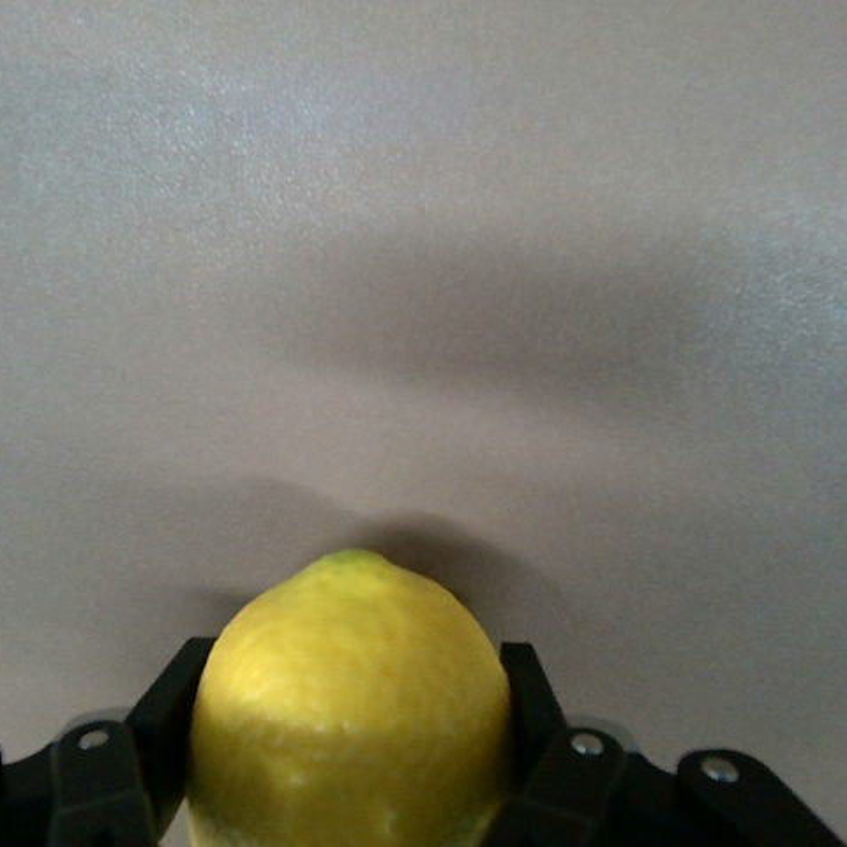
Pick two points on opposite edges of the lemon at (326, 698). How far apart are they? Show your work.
Physical size ≈ 5.7 cm
Endpoints: (196, 698), (509, 698)
Size in pixels = 509 - 196 = 313 px
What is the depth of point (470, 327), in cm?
13.8
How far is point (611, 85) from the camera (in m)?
0.125
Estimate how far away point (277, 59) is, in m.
0.127
